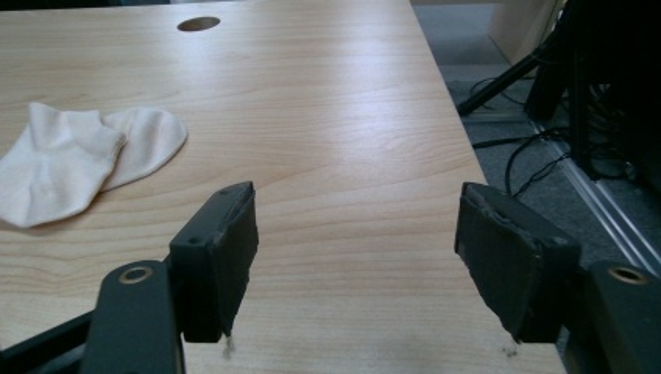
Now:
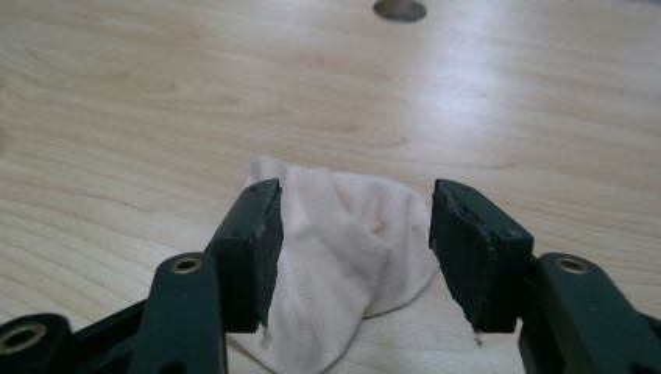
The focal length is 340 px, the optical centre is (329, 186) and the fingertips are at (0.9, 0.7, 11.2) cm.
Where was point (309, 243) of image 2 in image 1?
[70, 151]
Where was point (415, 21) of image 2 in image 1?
[206, 28]
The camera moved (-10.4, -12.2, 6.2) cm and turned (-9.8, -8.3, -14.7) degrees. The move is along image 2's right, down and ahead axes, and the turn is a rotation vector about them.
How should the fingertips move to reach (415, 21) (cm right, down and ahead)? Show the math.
Match in image 1: (206, 28)
Lens distortion: small
With the camera's turn undone = (206, 28) rotated by (9.8, 8.3, 14.7) degrees = (303, -65)
Parallax in x = 303 - 415 = -112 px
Pixels from centre = 303 - 329 = -26 px
Depth = (focal length × move right - pixels from centre × move ahead) / parallax = (340 × (-10.4) - (-26) × 6.2) / (-112) = (-3536 - (-161.2)) / (-112) = -3374.8 / (-112) = 30.1 cm
Right of the camera ≈ 7.7 cm
Down from the camera ≈ -14.8 cm
Offset = (right, down, depth) - fingertips = (7.7, -14.8, 30.1) - (0.9, 0.7, 11.2) = (6.8, -15.5, 18.9) cm
If I closed now, would that point be between the fingertips? no
